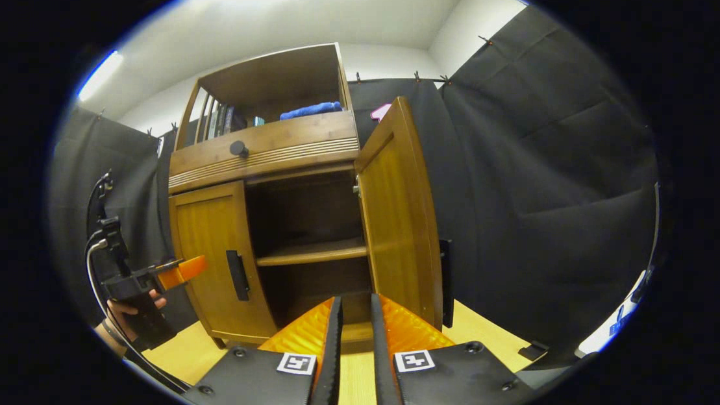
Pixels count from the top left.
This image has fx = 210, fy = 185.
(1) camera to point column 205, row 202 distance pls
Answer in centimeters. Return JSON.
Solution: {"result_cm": 42.3}
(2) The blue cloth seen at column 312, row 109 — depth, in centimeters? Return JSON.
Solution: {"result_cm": 52.0}
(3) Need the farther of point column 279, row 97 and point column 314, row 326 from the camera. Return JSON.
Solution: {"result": "point column 279, row 97"}
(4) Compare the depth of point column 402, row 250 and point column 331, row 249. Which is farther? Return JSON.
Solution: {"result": "point column 331, row 249"}
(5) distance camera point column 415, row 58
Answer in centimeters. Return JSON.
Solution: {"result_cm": 143.8}
